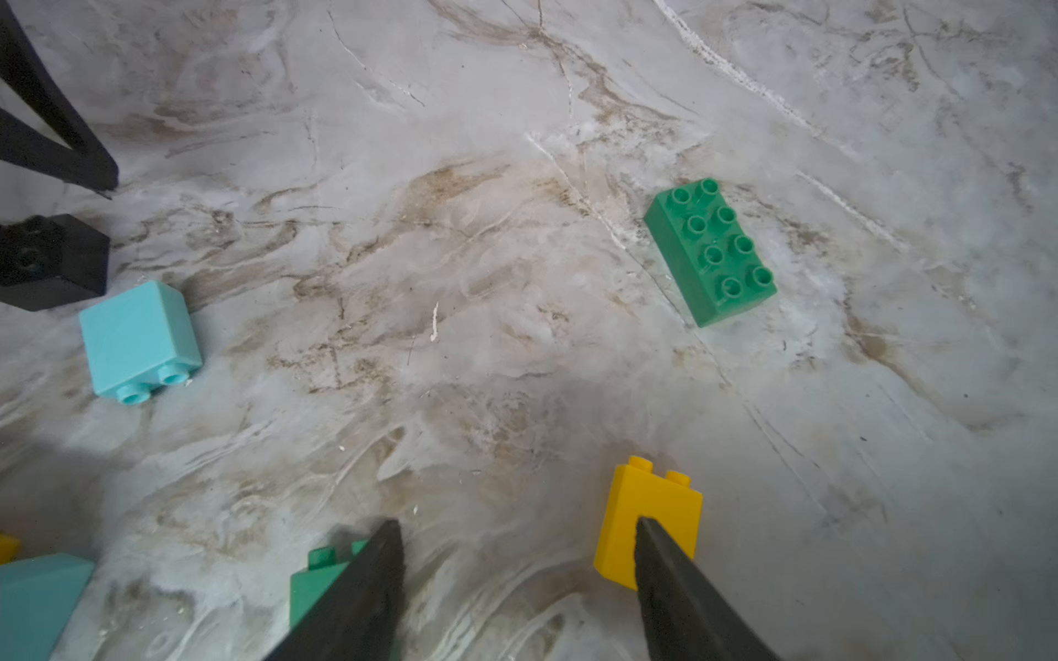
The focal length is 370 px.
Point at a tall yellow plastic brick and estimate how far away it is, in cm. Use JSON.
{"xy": [644, 494], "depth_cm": 14.4}
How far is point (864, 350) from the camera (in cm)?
18.3
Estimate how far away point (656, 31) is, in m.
0.25
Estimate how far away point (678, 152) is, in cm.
21.7
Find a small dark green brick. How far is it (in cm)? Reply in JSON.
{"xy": [722, 276], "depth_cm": 17.1}
